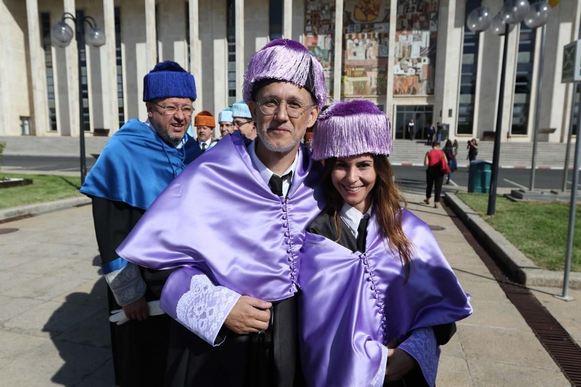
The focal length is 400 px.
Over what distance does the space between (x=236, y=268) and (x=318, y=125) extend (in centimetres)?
76

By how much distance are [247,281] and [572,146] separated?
3194 centimetres

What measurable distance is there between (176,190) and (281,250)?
1.75 ft

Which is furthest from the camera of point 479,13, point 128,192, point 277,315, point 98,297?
point 479,13

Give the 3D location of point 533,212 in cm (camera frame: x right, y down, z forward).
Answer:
(556, 43, 919)

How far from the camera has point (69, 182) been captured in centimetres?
1336

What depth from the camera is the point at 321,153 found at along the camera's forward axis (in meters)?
1.84

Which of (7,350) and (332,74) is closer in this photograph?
(7,350)

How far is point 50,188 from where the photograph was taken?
38.9 ft

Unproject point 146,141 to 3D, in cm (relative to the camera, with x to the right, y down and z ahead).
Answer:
(-89, -32, 249)

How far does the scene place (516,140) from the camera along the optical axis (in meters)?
33.2

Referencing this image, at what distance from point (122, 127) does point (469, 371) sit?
3.19m

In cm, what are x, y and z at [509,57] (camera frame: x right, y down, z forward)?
(1786, -1110, 3284)

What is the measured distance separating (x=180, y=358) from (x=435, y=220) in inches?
332

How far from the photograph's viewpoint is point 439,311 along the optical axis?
1.71 metres

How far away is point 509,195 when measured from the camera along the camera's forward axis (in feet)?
38.7

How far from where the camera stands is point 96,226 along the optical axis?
2.30m

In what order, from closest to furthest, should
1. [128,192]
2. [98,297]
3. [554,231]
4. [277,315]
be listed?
[277,315]
[128,192]
[98,297]
[554,231]

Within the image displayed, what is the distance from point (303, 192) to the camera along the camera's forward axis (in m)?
1.87

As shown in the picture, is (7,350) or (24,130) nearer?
(7,350)

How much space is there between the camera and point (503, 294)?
4.85 metres

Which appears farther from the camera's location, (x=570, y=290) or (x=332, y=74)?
(x=332, y=74)

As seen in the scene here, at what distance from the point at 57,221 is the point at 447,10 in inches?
1362
